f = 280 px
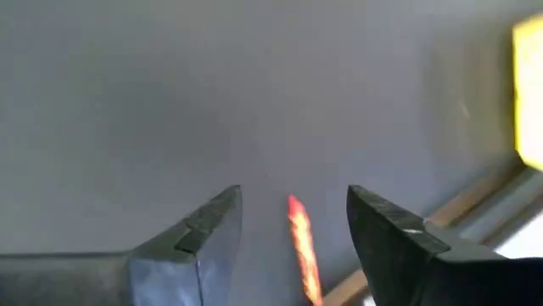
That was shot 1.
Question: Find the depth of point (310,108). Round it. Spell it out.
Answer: nineteen centimetres

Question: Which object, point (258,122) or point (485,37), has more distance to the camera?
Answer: point (485,37)

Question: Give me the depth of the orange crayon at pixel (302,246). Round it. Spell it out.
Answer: twenty-two centimetres

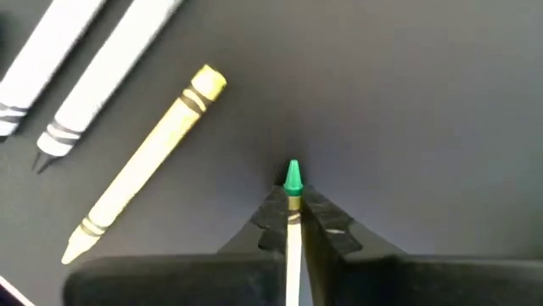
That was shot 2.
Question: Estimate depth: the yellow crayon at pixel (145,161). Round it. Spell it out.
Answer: ten centimetres

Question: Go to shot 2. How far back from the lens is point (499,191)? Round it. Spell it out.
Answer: twelve centimetres

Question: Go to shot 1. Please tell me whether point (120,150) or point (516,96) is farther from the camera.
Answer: point (516,96)

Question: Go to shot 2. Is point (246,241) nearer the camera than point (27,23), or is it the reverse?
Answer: point (246,241)

